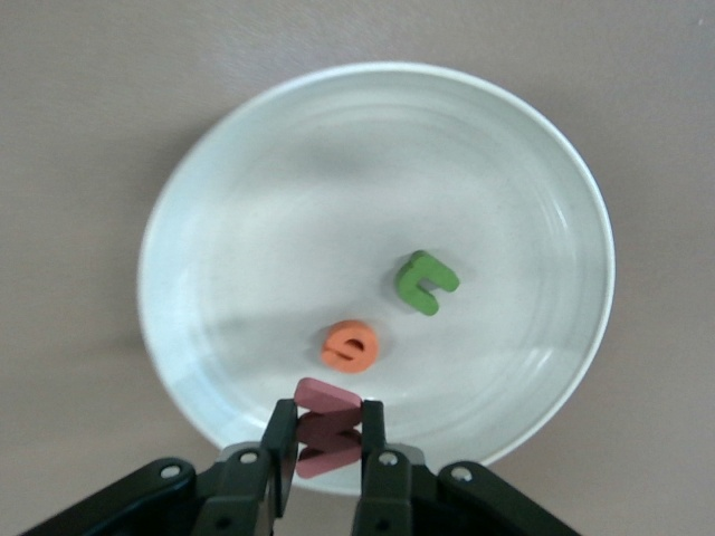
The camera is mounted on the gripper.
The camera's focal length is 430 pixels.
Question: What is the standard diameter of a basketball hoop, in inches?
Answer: 18 inches.

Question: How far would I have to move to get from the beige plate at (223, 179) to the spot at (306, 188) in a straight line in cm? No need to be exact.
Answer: ~3 cm

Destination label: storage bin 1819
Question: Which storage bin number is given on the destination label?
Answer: The destination label gives storage bin number 1819.

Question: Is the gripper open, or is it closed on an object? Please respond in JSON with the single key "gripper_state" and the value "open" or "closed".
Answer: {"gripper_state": "closed"}

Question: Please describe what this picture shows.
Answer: A black robotic gripper holds a reddish-pink letter-shaped piece over a round white dish containing a green piece and an orange piece, on a plain greyish-brown surface.

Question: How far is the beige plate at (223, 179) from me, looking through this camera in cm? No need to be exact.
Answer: ~17 cm

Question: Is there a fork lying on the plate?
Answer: No, there is not.

